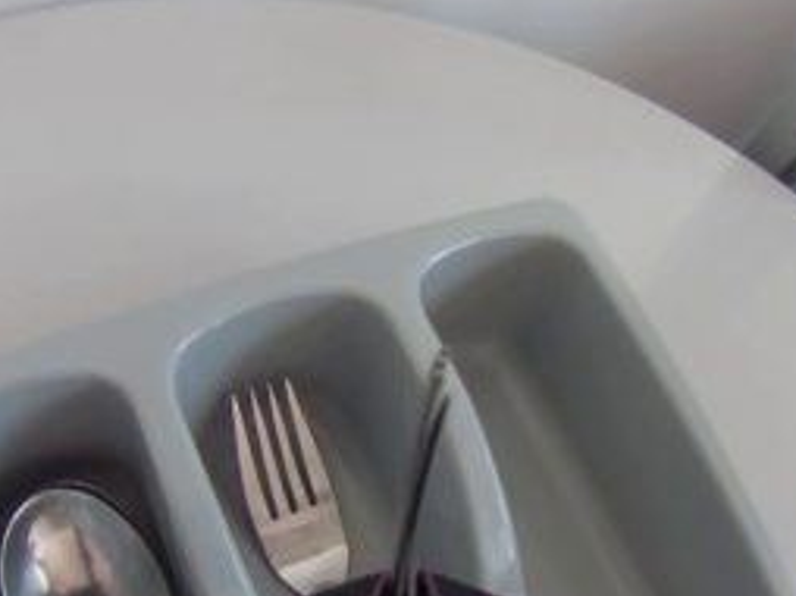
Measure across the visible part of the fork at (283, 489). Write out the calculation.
Actual size ≈ 2.3 cm
Opposite edges: (245, 504), (324, 474)
Size in the image = sqrt((324 - 245)^2 + (504 - 474)^2) = 85 px
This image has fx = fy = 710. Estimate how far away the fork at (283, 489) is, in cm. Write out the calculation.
Depth = focal length * actual size / size in the image = 710 * 2.3 / 85 = 19.2 cm
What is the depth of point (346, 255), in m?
0.18
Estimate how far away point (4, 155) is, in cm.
23.7
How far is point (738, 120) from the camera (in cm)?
76.6
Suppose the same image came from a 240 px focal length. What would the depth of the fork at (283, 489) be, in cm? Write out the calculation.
Depth = focal length * actual size / size in the image = 240 * 2.3 / 85 = 6.5 cm
